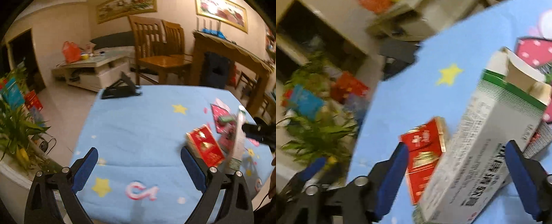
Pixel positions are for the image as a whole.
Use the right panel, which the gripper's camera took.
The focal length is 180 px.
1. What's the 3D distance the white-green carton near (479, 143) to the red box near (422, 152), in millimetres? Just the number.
105
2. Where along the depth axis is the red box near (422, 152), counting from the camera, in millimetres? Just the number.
206
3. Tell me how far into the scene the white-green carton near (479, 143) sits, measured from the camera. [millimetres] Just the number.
108
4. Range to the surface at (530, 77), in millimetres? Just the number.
96
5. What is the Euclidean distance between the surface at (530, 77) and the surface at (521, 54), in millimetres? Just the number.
128
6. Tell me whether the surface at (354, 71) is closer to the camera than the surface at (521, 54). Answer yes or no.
No.
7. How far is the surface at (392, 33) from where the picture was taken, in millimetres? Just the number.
2080
